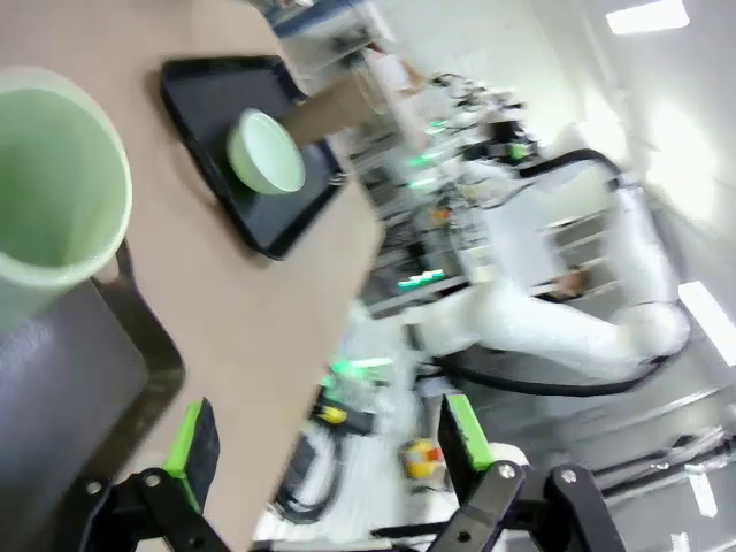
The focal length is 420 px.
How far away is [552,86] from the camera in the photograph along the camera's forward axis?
3.630 metres

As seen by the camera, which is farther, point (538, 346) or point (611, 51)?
point (611, 51)

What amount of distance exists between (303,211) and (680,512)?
10.170 ft

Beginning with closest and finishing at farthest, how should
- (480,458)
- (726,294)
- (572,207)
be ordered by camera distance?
(480,458)
(726,294)
(572,207)

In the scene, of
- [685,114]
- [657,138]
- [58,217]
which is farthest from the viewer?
[657,138]

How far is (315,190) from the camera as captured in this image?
27.43 inches

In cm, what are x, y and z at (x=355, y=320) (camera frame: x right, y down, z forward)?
(-2.6, 8.9, 96.8)

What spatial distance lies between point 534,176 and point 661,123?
262.6 cm

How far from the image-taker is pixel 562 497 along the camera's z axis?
8.4 centimetres

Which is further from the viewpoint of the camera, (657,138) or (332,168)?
(657,138)

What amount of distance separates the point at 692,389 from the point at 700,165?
5.837 feet

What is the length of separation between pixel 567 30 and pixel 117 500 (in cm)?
428.7

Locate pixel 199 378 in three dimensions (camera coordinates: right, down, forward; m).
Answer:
(-0.155, 0.090, 0.358)

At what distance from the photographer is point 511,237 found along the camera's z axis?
233.7 centimetres

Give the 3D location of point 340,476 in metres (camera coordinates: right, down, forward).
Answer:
(-0.048, 0.362, 0.719)

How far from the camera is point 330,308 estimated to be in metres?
0.618

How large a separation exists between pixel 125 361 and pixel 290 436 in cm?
21.4

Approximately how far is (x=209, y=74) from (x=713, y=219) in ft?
9.903

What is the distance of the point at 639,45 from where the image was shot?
6.841ft

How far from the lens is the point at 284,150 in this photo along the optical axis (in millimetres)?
534

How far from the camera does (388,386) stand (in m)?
0.915

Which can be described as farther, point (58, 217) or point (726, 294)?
point (726, 294)

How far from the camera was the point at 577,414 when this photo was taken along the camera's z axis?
10.957 ft
